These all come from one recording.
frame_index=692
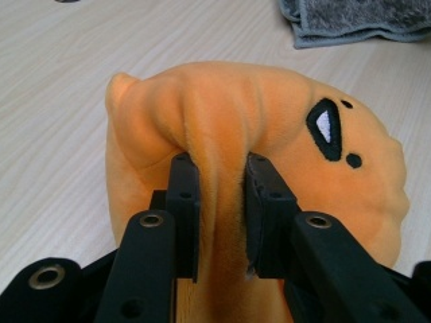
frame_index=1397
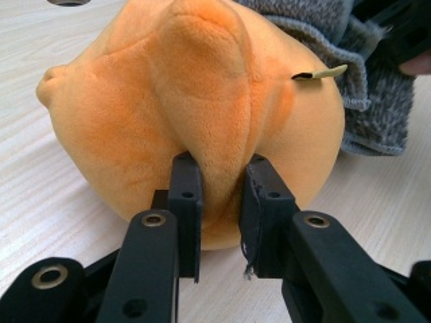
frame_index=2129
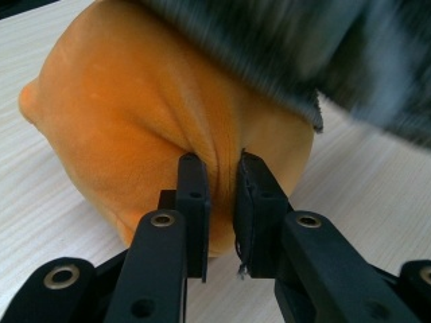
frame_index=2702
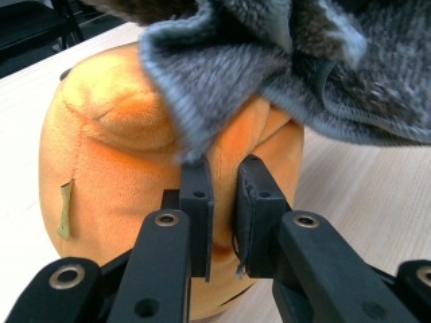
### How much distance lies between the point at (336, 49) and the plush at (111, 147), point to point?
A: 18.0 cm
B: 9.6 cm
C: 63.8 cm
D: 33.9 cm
B

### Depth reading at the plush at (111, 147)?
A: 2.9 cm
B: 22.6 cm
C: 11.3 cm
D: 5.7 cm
C

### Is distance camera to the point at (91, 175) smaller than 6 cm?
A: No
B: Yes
A

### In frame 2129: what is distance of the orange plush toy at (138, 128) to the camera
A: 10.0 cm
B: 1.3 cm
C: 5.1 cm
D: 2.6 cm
A

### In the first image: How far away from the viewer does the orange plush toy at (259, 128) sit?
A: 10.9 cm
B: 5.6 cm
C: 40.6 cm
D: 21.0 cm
A

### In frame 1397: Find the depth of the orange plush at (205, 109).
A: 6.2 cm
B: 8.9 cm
B

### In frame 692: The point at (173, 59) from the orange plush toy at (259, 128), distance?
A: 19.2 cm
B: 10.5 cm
A

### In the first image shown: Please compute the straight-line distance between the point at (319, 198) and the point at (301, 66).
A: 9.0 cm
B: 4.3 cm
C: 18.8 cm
C

